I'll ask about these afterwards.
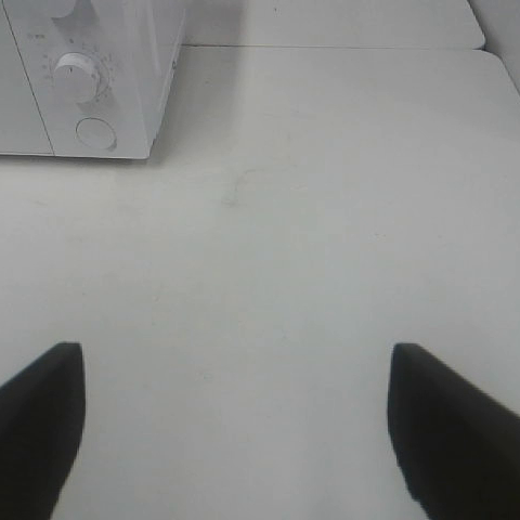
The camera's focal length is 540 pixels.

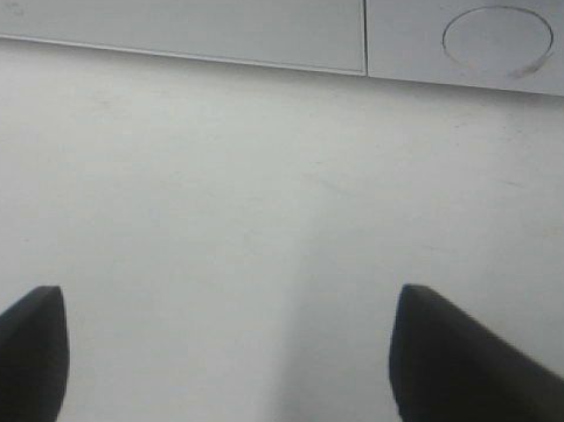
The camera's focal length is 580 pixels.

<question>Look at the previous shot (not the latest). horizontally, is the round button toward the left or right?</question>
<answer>left</answer>
